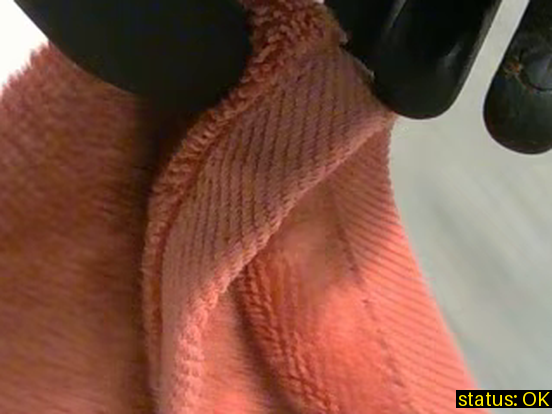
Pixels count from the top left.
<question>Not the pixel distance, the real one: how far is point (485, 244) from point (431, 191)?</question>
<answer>~6.6 cm.</answer>
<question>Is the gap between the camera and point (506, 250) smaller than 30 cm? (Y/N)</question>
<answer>N.</answer>
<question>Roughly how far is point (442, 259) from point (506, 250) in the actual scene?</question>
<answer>~5.6 cm.</answer>
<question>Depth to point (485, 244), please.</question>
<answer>~59.5 cm.</answer>
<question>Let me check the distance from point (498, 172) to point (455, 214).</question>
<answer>~5.3 cm.</answer>
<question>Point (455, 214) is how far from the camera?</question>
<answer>~59.9 cm.</answer>
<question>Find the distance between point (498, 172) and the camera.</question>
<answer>~58.2 cm.</answer>
